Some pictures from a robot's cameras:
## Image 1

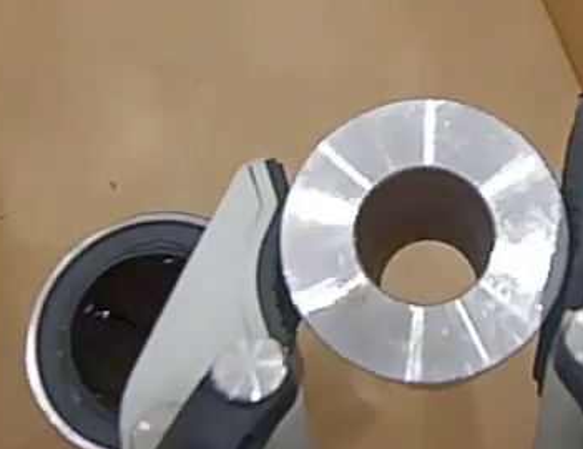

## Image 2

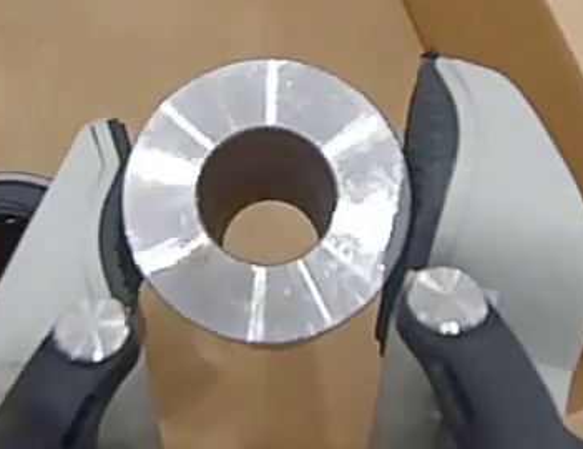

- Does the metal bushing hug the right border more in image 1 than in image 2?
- Yes
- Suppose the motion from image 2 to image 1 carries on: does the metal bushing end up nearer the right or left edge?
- Right
